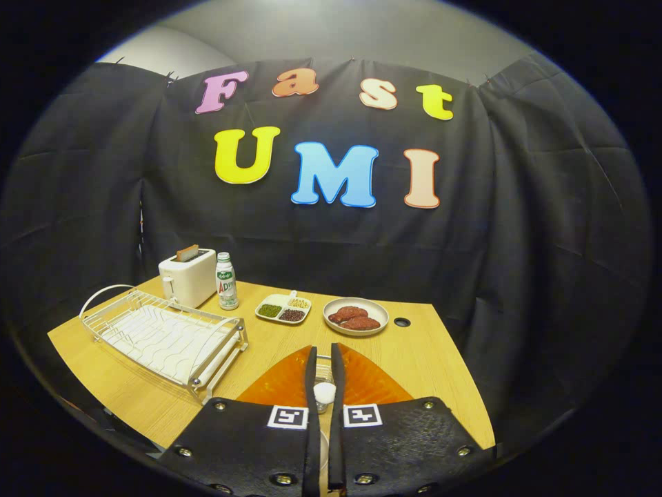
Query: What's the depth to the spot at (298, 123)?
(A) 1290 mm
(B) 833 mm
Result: B
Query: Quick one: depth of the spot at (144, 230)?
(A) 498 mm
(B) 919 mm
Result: B
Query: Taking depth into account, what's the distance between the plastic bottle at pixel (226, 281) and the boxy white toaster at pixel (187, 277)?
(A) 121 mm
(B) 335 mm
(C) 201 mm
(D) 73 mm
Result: A
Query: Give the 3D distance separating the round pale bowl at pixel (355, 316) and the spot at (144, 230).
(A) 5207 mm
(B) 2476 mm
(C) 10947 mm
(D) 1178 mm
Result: D
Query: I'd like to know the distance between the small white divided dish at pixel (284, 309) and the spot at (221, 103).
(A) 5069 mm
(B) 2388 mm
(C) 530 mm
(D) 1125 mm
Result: D
